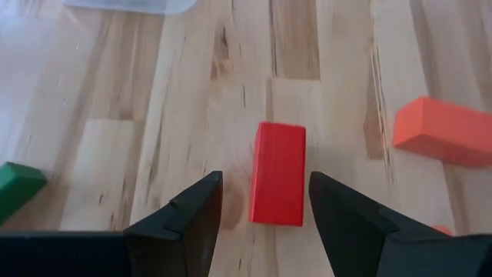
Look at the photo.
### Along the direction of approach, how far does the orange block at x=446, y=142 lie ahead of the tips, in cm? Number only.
5.1

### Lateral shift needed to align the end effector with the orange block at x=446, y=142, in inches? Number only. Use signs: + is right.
4.6

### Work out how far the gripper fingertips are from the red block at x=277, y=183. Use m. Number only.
0.033

